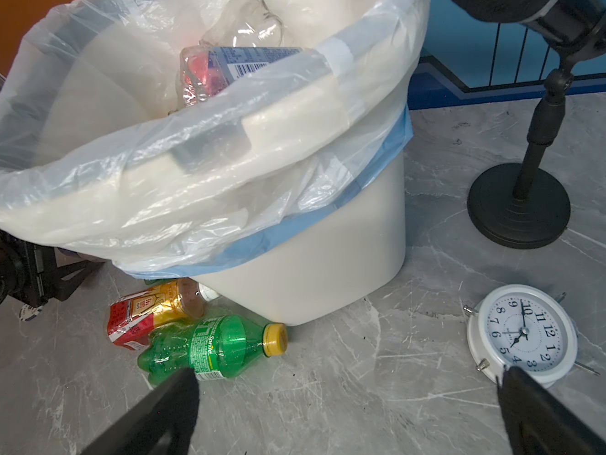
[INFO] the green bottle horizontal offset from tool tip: Left: 13 cm.
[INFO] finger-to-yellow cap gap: 26 cm.
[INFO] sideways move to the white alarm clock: Right: 16 cm.
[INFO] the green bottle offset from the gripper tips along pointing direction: 17 cm.
